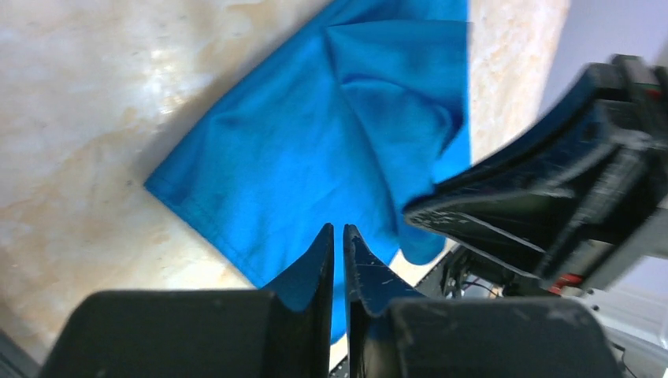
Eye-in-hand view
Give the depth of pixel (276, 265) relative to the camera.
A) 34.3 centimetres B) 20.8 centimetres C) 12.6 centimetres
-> B
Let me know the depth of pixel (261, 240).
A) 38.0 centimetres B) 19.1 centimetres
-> B
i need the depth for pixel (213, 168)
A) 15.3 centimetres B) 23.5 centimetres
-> A
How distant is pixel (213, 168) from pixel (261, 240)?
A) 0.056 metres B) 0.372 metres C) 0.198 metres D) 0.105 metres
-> A
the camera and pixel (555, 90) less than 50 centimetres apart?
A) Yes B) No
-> B
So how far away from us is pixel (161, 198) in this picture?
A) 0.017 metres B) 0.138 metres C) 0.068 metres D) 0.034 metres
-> B
